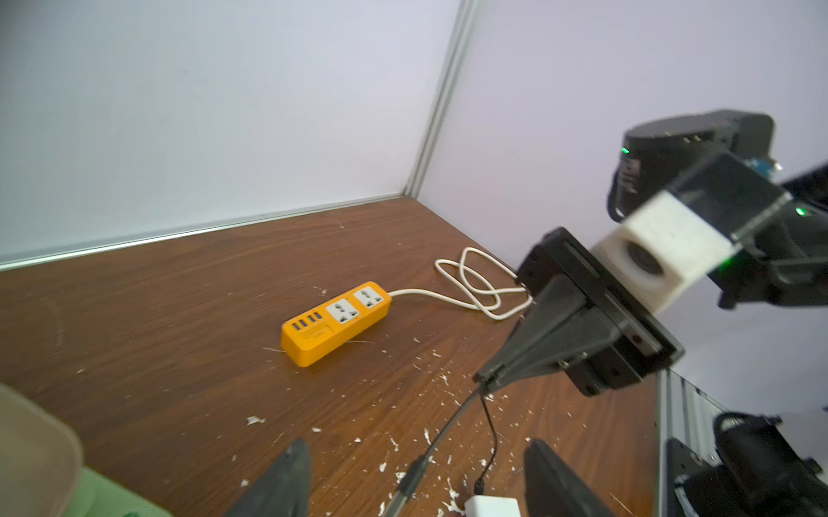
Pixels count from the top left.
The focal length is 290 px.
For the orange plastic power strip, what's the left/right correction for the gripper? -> left 12.0 cm
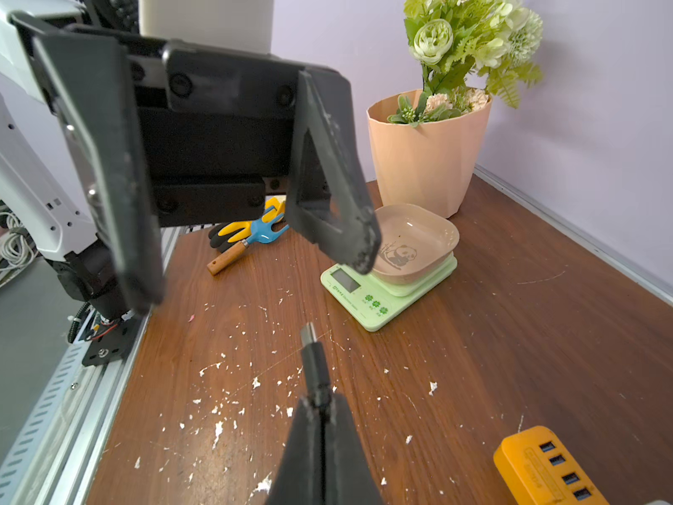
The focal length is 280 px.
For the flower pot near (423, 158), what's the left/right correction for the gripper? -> right 16.8 cm
